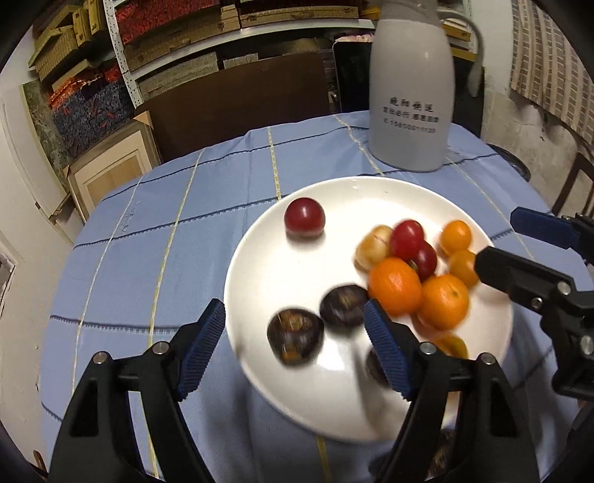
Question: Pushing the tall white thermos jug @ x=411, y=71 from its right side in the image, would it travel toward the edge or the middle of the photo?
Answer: the middle

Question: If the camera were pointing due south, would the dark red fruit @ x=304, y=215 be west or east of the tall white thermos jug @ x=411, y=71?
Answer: east

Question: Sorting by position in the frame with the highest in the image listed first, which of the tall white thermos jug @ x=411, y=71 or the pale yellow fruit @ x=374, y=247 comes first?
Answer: the tall white thermos jug

